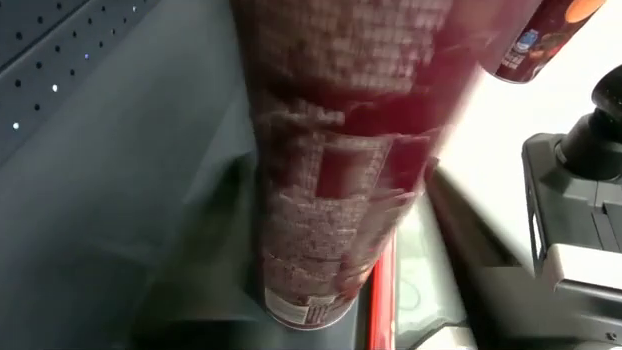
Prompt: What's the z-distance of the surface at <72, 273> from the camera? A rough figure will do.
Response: I'd say 8 in.

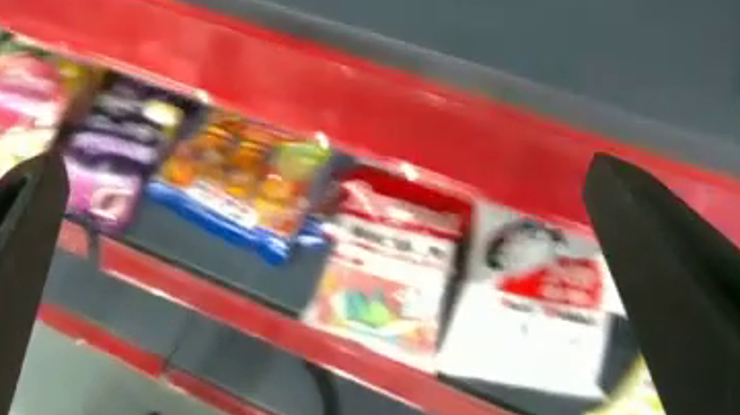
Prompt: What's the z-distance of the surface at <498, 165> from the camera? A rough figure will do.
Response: I'd say 10 in.

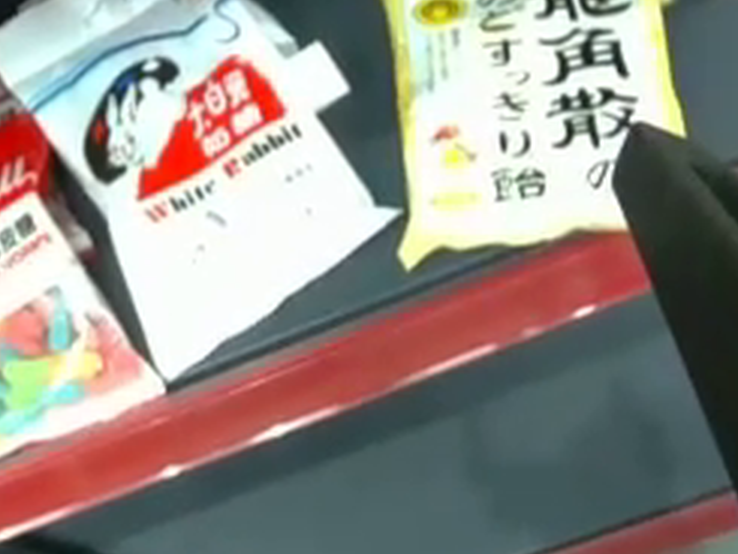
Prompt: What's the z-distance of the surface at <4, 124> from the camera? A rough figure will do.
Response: I'd say 21 in.

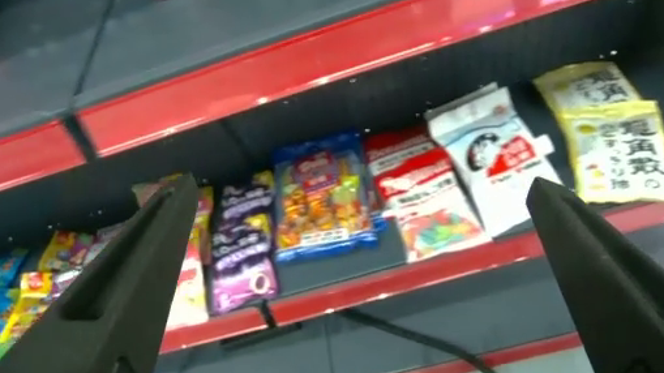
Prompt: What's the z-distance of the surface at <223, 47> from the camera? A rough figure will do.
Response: I'd say 13 in.

